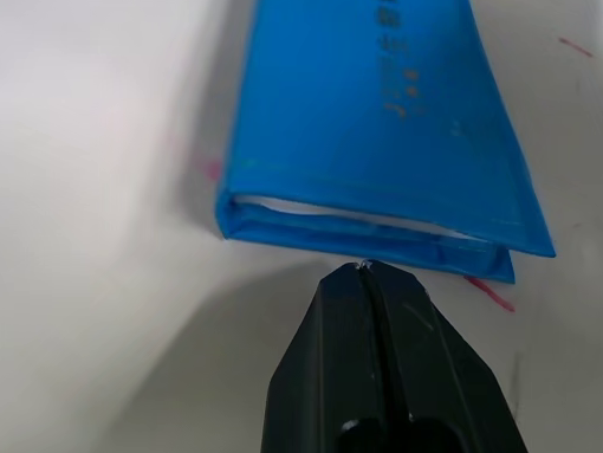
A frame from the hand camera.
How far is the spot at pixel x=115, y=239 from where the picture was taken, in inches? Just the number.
4.1
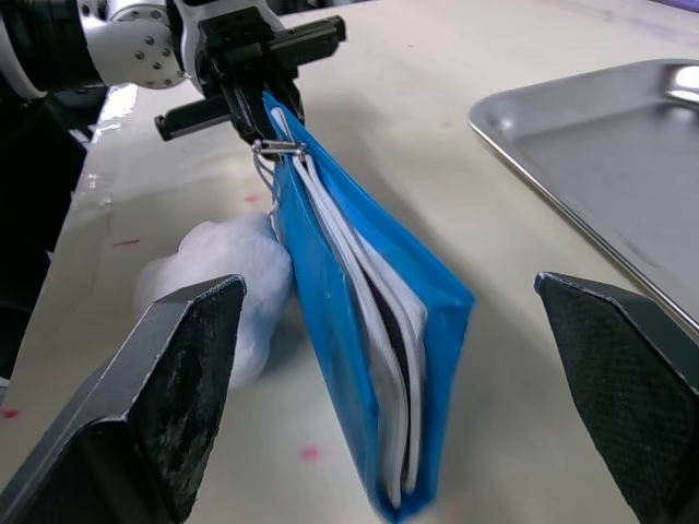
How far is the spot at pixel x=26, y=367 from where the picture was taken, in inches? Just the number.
8.1
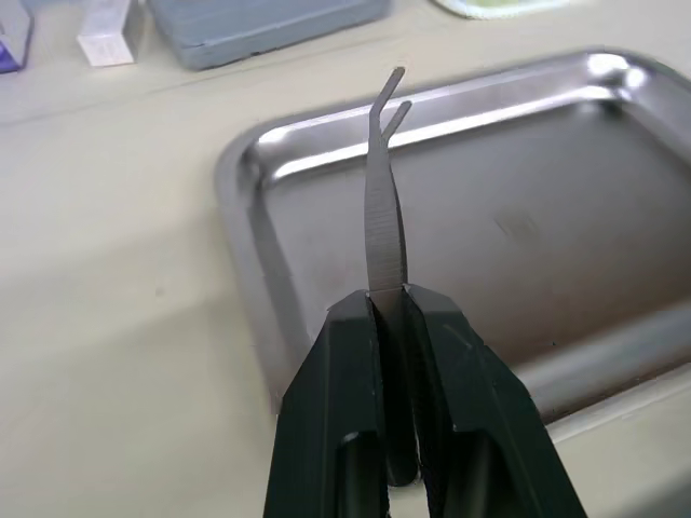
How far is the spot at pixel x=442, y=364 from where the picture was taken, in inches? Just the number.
2.6
